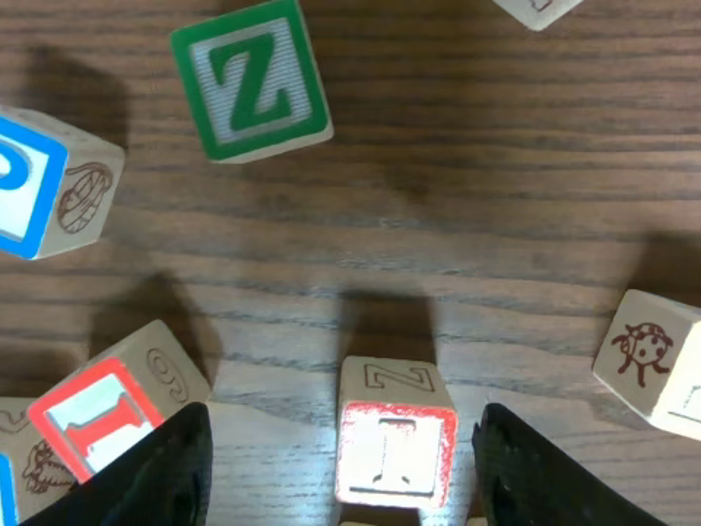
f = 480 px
> Tell me how much farther the gripper must advance to line up with the cube @ (246, 63).
4.2cm
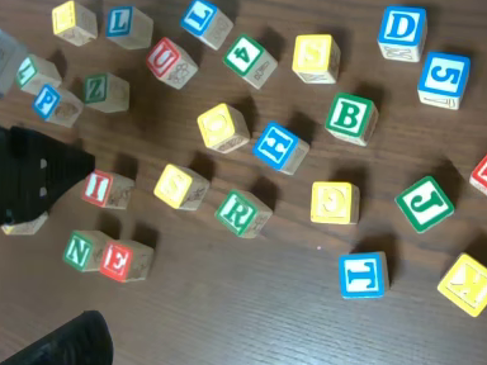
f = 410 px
> Tell me how much farther the gripper must advance to line up with the yellow cube @ (469, 284).
14.4cm
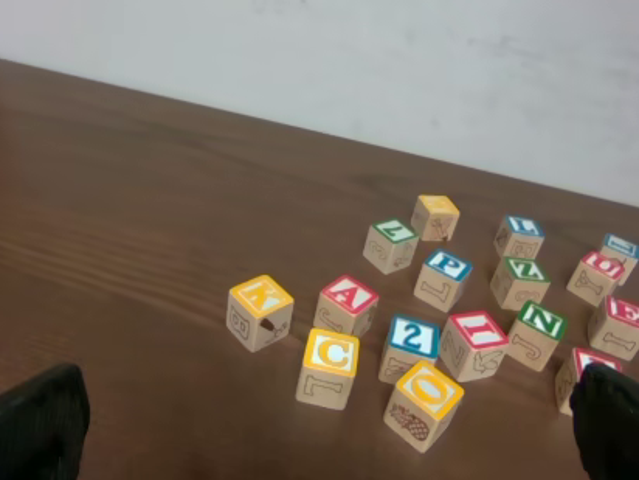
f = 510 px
> Tell me how much farther the gripper must advance to line up with the cube @ (427, 393).
13.0cm
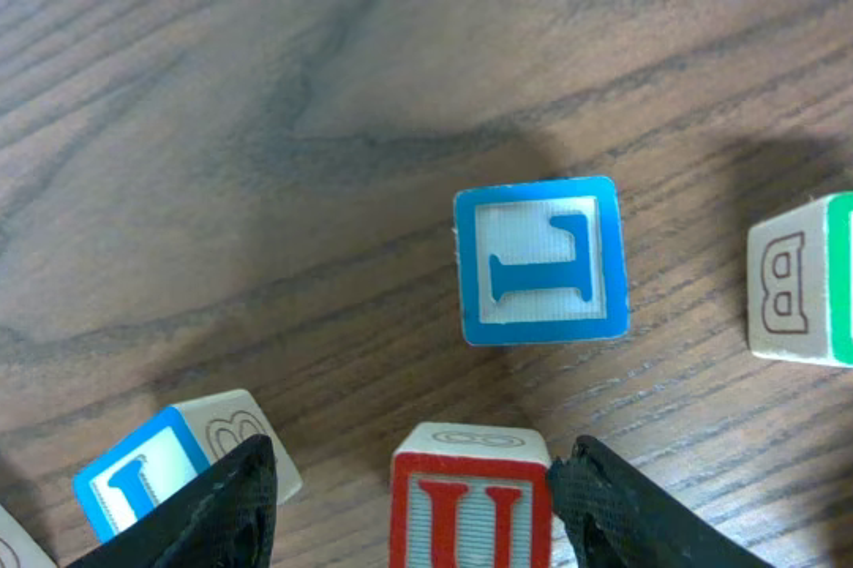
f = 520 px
> Tell me how much farther the gripper must advance to line up with the cube @ (831, 273).
0.9cm
